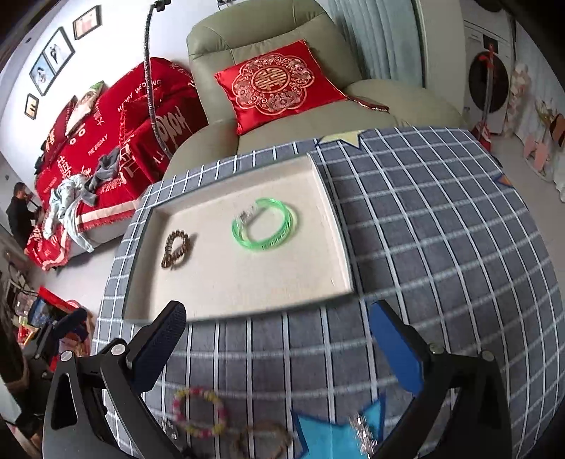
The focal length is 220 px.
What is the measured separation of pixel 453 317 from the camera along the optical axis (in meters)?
0.15

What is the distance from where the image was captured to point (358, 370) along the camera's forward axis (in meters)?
0.16

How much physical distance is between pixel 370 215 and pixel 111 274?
46.5 centimetres

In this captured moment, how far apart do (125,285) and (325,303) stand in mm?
334

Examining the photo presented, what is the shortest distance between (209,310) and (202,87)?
1.03m

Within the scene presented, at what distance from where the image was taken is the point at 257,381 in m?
0.18

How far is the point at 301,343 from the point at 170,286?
19.4 cm

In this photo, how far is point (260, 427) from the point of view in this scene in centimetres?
15.0

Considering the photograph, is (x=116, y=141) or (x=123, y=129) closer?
(x=123, y=129)

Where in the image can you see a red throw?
(99,148)

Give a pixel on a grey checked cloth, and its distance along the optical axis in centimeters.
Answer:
(441, 247), 19.3 centimeters

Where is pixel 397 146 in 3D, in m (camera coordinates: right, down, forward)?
(0.201, -0.158, 0.298)

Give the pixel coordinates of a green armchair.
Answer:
(261, 31)

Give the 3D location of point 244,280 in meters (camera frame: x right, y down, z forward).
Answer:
(-0.036, 0.045, 0.244)

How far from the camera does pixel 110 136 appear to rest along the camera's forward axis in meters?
1.11

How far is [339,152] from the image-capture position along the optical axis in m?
0.33

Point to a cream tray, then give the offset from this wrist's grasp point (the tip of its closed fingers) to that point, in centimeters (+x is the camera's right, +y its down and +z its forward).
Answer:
(328, 275), offset (5.3, 0.0, 9.1)

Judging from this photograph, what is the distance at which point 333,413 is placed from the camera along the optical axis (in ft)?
0.47

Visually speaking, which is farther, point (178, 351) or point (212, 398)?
point (178, 351)

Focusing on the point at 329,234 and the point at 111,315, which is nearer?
the point at 329,234

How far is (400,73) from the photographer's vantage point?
588 mm

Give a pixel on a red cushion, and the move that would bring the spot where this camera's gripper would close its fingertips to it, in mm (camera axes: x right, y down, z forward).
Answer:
(275, 84), offset (-4, -601, 507)

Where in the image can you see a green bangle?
(265, 230)
